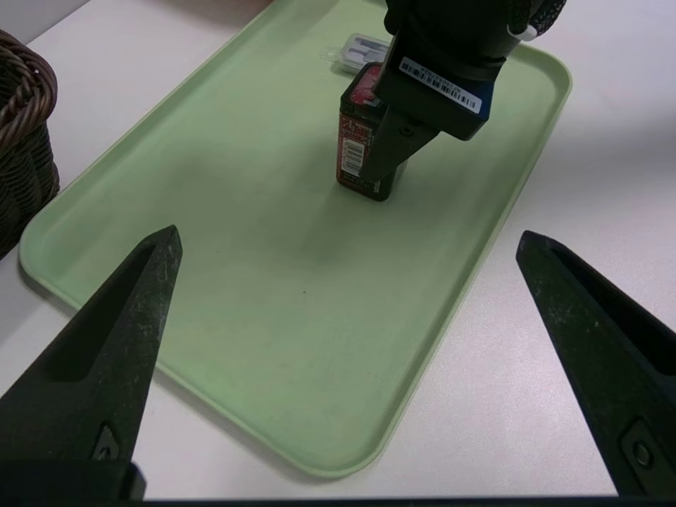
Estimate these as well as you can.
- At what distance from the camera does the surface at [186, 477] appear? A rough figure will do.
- Roughly 24 centimetres.
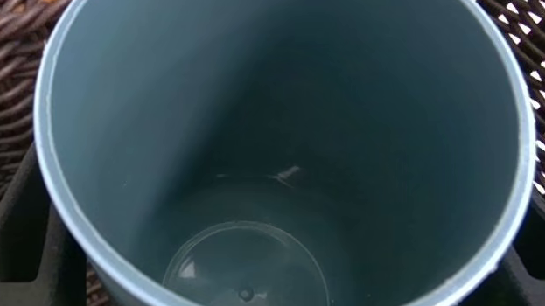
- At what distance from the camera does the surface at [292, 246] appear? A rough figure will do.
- Roughly 16 centimetres.
